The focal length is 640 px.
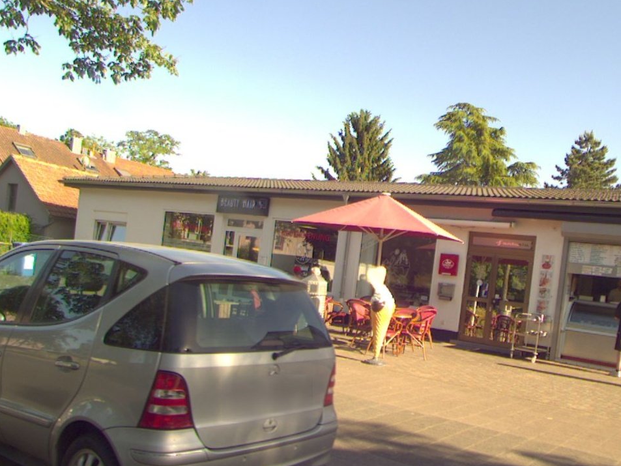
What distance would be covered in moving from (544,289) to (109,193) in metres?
15.8

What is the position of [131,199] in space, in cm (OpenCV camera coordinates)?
(-595, -105, 2277)

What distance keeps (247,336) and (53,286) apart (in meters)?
1.35

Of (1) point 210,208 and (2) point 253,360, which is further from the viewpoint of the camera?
(1) point 210,208

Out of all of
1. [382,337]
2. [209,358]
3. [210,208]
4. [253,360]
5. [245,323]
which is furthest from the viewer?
[210,208]

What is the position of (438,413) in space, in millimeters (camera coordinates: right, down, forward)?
(1464, 1989, 7121)

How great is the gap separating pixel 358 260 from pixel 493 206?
13.3 ft

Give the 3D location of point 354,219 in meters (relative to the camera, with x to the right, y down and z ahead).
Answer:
(0.89, -0.25, 12.62)

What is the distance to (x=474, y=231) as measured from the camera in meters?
14.9

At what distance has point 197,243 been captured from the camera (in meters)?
20.7

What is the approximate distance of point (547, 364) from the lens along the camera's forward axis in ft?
41.3

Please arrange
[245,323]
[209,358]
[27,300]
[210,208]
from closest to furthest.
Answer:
1. [209,358]
2. [245,323]
3. [27,300]
4. [210,208]

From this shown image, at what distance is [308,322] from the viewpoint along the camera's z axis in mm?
4110

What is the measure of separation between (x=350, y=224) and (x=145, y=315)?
9.01 m

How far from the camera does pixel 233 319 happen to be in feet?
12.6

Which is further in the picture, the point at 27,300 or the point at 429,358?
the point at 429,358

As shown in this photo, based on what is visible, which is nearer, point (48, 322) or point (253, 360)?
point (253, 360)

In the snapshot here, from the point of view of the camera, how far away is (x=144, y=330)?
12.0ft

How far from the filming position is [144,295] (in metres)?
3.60

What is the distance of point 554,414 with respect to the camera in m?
7.65

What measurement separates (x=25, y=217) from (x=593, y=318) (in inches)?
815

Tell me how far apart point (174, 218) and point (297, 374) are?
19.9 metres

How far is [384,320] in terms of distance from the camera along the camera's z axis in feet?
34.3
